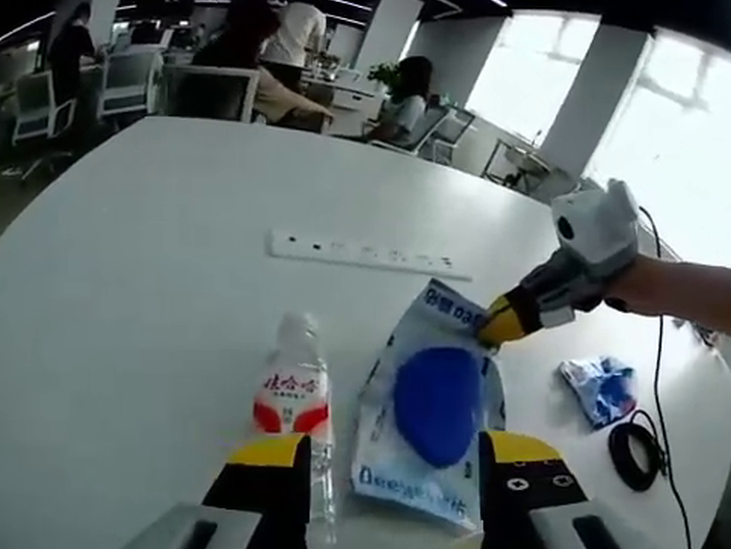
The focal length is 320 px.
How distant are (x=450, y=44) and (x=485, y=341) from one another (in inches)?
229.22

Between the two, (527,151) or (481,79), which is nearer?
(527,151)

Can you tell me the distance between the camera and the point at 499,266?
0.524m

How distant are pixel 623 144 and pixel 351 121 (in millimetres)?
2417

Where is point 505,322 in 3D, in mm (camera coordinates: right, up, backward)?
(132, -45, -280)

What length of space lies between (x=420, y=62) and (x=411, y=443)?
1919mm

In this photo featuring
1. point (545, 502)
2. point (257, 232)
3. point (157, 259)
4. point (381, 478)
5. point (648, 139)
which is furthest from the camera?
point (648, 139)

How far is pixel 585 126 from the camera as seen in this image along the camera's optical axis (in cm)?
214.4

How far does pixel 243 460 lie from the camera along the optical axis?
0.081 meters

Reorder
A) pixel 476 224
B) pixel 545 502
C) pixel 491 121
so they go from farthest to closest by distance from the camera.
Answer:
pixel 491 121 > pixel 476 224 > pixel 545 502

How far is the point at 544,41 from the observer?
256.7cm

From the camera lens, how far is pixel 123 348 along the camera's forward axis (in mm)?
209

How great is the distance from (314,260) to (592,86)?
125.69 inches

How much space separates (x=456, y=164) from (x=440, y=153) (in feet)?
1.996

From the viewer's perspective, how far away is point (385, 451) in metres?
0.201

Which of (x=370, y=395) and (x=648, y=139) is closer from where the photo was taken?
(x=370, y=395)

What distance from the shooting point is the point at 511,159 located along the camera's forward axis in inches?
106.85

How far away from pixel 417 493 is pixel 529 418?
0.546ft

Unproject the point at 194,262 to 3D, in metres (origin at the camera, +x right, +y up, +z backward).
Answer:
(-0.190, 0.016, -0.317)

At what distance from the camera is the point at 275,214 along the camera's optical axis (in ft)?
1.446

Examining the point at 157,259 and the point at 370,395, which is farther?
the point at 157,259

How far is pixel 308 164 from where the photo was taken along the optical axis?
2.083 ft

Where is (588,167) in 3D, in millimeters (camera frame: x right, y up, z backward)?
(1902, 980, -2164)
